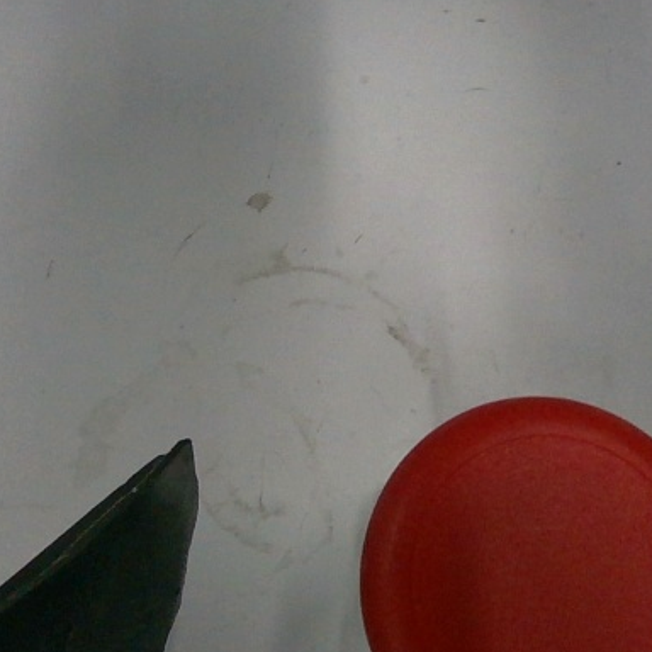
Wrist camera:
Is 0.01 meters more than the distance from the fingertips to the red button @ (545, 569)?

no

